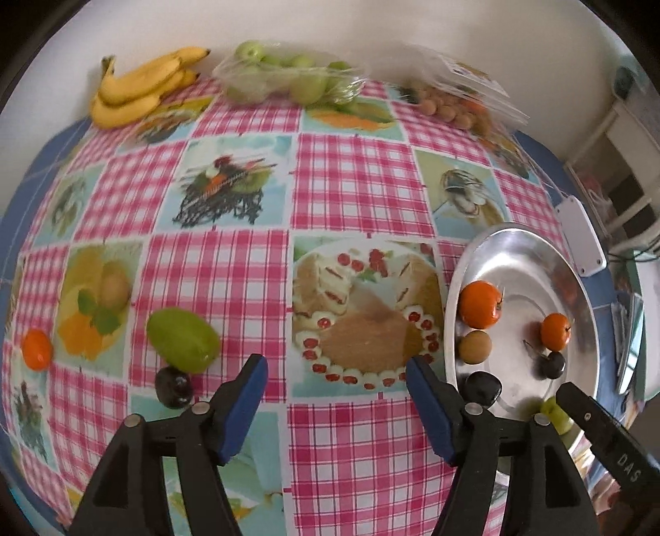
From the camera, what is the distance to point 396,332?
172mm

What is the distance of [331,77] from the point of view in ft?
0.676

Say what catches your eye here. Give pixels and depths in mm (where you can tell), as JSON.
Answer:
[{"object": "plain cream wall", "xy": [474, 29]}, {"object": "green starfruit", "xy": [183, 339], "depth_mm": 122}]

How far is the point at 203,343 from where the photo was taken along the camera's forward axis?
0.126 metres

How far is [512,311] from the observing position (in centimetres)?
19.3

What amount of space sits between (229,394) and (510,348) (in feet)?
0.715

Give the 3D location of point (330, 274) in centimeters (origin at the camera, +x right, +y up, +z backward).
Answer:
(-0.3, 1.1, -18.0)

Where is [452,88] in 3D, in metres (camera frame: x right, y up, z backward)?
(0.145, 0.247, -0.211)

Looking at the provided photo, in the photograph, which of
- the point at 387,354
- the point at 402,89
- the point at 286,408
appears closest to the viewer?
the point at 286,408

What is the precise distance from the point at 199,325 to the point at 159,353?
0.034 meters

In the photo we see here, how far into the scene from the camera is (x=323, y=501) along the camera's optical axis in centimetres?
12.4

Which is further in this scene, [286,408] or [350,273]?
[350,273]

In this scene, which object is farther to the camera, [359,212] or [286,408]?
[359,212]

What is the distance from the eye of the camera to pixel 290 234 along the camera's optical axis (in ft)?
0.610

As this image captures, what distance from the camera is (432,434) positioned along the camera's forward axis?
0.073 m

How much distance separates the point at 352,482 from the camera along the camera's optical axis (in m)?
0.132

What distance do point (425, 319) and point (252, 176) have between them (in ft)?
0.616

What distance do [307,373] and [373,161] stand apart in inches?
7.95
